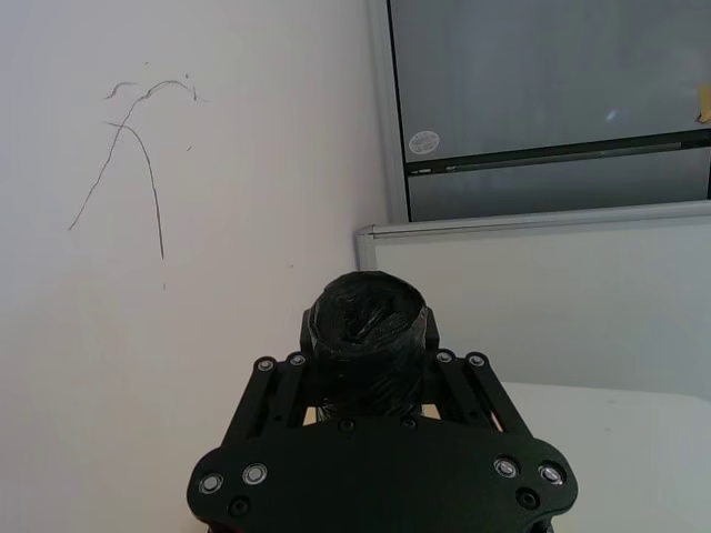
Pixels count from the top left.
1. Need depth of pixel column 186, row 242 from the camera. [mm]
387 millimeters or so.
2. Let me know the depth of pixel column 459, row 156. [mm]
It's about 1117 millimeters away.
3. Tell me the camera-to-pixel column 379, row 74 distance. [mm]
It's 1108 millimeters away.
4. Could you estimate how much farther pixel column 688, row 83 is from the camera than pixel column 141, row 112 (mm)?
Roughly 608 millimeters.
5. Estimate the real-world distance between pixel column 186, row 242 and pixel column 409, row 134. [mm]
Roughly 876 millimeters in a straight line.
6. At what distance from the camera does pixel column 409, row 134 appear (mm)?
Somewhere near 1144 millimeters.
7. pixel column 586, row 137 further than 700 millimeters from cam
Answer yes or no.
Yes
